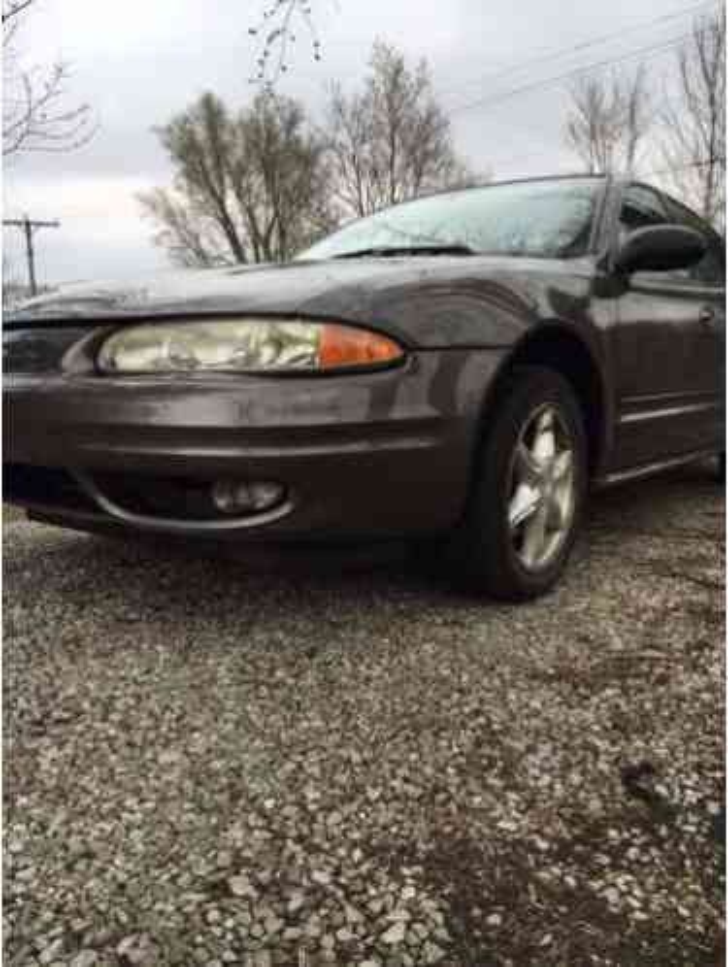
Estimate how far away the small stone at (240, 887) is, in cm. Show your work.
Endpoints: (227, 881), (257, 893)
True span: about 4.6 cm
Span in pixels = sqrt((257 - 227)^2 + (893 - 881)^2) = 32 px
Focal length: about 830 px
Depth = focal length * true span / span in pixels = 830 * 4.6 / 32 = 119.3 cm
